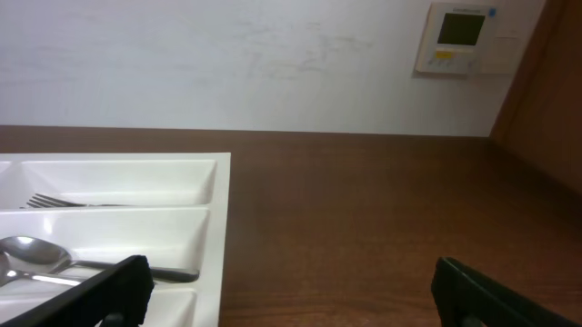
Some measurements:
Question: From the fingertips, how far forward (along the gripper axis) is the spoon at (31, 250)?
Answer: 15.2 centimeters

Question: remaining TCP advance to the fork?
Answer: 23.6 centimeters

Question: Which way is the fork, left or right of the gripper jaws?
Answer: left

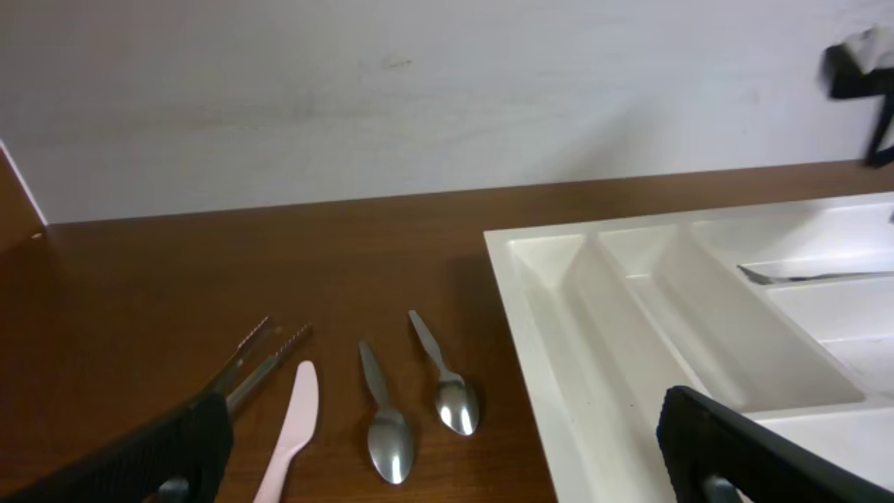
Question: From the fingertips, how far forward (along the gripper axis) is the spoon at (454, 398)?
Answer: 15.4 centimeters

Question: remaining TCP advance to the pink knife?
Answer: 15.0 centimeters

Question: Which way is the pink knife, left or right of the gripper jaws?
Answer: left

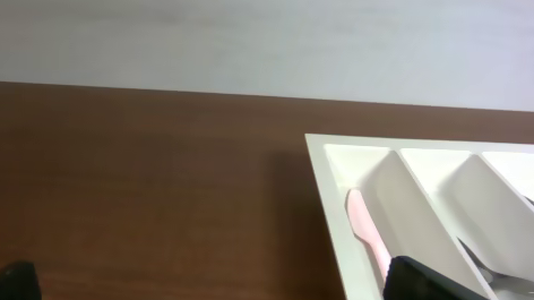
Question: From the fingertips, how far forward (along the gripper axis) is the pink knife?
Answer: 22.0 centimeters

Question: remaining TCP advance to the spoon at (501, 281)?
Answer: 15.1 centimeters

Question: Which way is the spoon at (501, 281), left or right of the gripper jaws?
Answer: right

